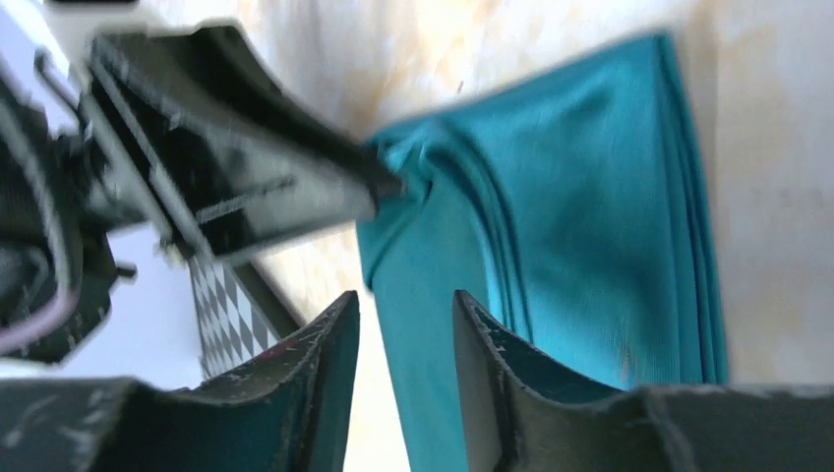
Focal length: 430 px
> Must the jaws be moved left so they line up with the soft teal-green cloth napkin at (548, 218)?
No.
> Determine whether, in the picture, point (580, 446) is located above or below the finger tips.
Below.
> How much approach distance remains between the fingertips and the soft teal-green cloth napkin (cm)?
1.6
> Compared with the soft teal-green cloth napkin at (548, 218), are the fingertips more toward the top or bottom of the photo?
Bottom.
